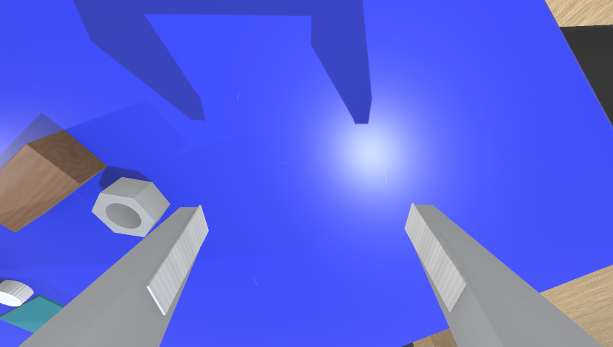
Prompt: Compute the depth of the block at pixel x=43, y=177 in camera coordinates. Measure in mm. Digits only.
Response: 142

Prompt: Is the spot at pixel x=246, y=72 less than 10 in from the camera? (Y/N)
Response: Y.

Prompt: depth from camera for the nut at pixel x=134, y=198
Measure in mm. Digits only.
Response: 153

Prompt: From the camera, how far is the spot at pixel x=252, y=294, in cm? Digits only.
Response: 24.4

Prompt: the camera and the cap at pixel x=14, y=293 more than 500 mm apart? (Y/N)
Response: N.

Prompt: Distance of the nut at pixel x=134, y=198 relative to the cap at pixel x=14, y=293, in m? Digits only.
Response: 0.243

